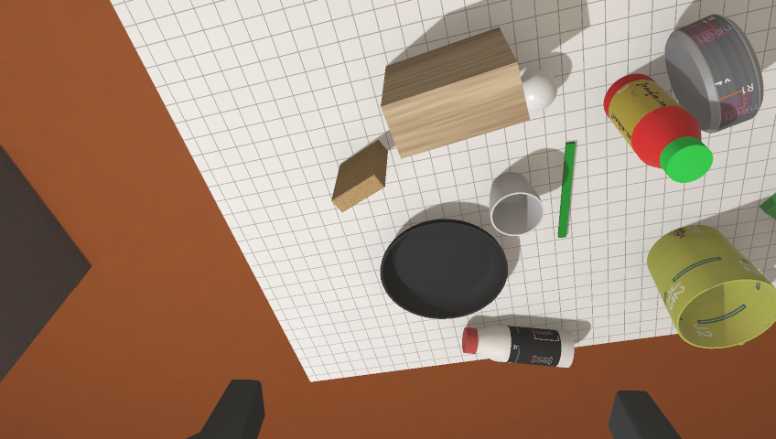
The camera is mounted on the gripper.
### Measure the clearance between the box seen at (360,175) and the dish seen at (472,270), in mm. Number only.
75

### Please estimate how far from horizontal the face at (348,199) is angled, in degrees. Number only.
0

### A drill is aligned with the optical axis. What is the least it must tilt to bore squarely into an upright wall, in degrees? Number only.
55

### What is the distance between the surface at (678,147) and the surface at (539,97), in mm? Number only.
113

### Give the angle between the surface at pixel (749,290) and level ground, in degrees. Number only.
87

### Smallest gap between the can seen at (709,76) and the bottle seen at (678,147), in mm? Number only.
9

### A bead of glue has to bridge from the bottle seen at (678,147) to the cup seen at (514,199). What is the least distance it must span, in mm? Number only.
85

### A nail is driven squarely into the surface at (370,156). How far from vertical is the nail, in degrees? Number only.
90

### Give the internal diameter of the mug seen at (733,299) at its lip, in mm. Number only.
87

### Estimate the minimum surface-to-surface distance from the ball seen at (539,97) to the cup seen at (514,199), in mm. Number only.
68

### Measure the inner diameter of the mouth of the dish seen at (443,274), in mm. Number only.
130

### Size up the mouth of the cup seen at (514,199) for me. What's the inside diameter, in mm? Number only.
45

